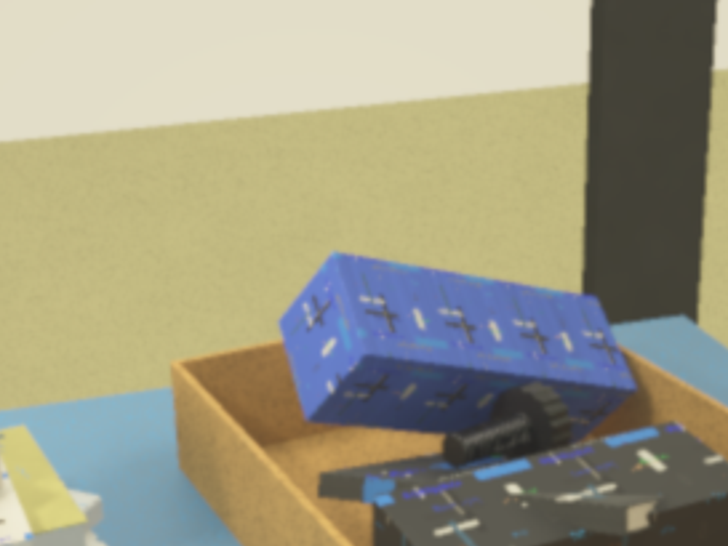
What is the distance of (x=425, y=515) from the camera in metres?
0.742

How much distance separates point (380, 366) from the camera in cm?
81.4

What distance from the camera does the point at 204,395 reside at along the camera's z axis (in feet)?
2.927

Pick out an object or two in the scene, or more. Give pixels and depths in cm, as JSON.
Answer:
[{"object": "bolt", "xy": [513, 427], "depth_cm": 83.7}]

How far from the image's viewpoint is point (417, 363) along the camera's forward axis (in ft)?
2.697

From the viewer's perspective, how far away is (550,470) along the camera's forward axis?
2.567ft
